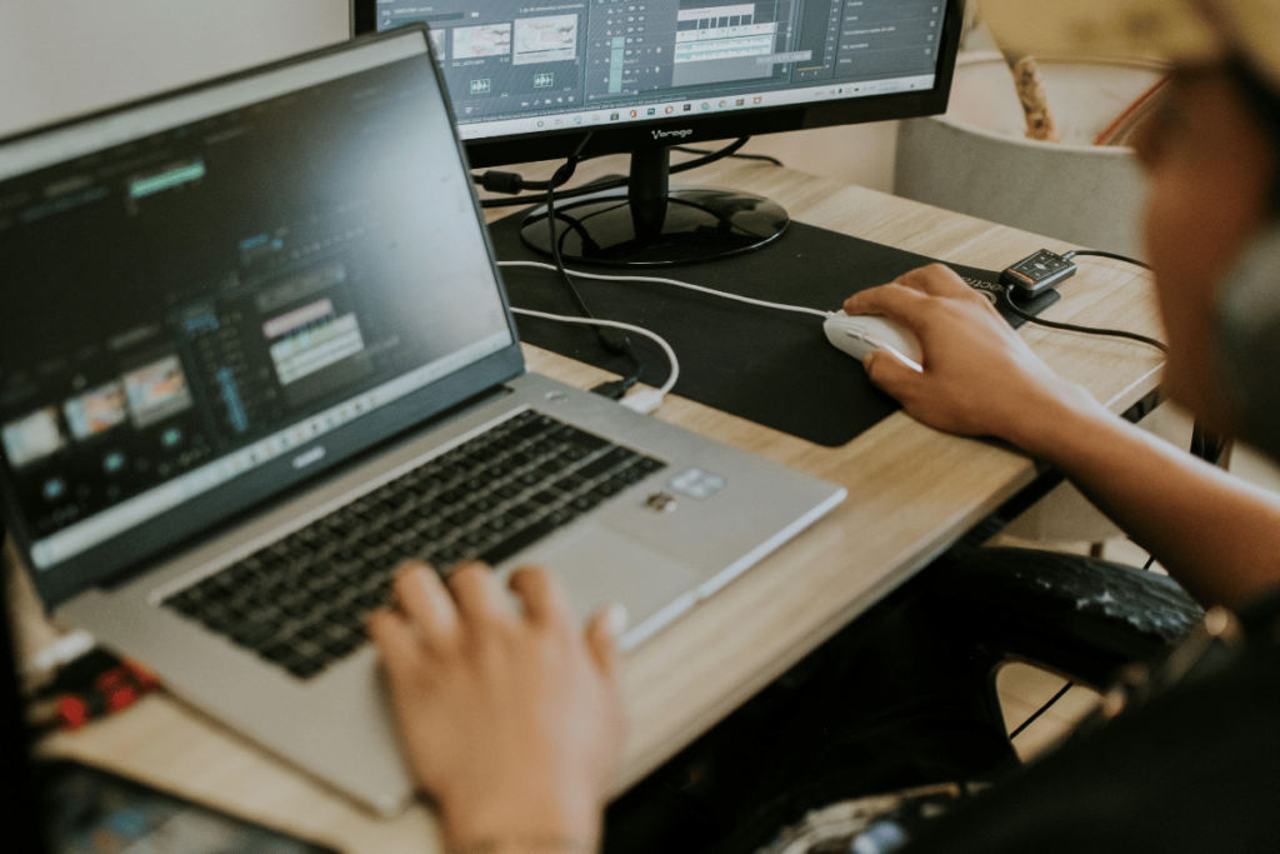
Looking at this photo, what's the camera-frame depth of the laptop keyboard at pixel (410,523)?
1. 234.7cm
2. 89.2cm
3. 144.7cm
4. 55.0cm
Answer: 2.
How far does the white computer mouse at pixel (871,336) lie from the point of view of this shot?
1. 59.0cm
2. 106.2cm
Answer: 2.
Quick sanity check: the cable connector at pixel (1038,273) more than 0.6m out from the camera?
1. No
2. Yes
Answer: 2.
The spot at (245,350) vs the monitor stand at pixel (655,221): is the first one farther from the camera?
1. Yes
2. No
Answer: 2.
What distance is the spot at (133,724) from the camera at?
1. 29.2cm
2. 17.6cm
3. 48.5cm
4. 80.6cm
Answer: 4.
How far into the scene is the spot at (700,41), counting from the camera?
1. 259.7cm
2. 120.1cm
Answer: 2.
